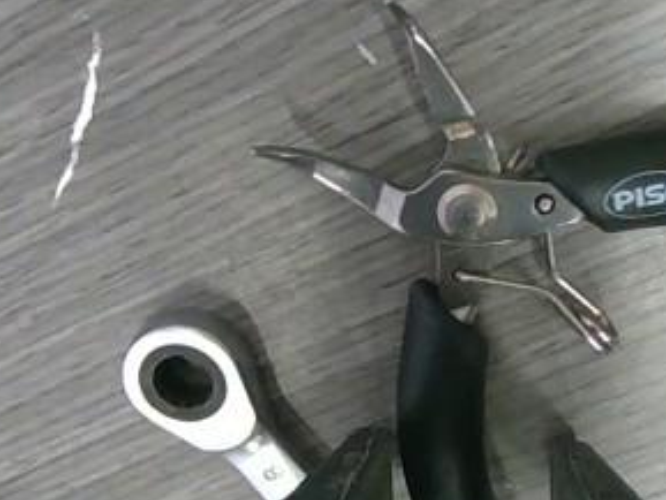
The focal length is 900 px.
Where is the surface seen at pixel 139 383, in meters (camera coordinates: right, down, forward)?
(-0.029, 0.021, 0.142)

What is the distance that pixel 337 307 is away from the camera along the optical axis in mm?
140

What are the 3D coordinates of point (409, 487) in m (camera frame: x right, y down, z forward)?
(0.012, 0.038, 0.144)

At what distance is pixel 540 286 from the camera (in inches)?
5.22

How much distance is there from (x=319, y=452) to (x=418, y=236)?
0.144ft

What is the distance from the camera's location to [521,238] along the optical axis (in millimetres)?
127

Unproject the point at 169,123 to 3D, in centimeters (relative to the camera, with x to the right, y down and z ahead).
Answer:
(-2.2, -1.7, 13.3)

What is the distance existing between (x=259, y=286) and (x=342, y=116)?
0.097 feet

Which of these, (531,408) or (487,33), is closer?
(487,33)

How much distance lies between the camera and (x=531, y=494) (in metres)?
0.148

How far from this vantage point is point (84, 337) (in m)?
0.148

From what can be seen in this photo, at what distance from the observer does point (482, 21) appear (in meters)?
0.121

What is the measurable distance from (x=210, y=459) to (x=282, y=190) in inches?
1.97

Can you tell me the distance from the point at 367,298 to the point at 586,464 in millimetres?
41

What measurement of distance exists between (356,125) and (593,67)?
3.3 centimetres

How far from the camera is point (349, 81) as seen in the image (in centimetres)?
12.7

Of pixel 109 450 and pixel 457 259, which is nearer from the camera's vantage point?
pixel 457 259

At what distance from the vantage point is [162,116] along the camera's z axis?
0.133m

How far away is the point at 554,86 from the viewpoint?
0.402 ft

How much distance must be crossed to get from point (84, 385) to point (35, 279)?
0.062 ft
